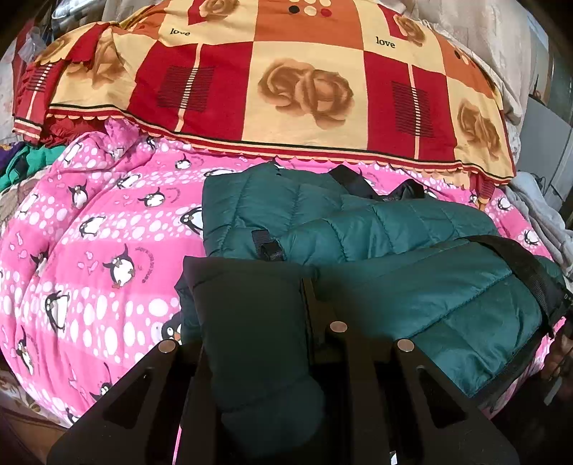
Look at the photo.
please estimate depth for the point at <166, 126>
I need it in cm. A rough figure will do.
37

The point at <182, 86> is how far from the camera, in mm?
366

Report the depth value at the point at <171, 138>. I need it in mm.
392

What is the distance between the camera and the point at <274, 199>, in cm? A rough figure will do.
19

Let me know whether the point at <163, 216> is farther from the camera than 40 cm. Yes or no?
no

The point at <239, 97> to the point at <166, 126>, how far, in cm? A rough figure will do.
17

